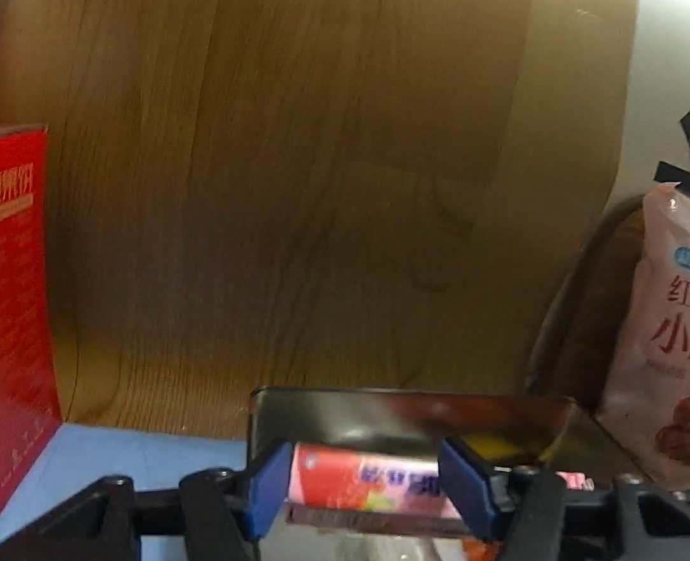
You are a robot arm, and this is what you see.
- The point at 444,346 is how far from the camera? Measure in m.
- It's about 0.332 m away.
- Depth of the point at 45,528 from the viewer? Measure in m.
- It's 0.066 m away.
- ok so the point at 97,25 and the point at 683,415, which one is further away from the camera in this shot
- The point at 683,415 is the more distant one.
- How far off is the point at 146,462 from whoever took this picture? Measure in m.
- Roughly 0.255 m.
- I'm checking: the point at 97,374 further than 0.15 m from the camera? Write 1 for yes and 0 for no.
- 1
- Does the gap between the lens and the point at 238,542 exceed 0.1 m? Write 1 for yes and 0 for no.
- 0
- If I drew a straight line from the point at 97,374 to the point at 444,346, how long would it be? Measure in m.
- I get 0.247 m.
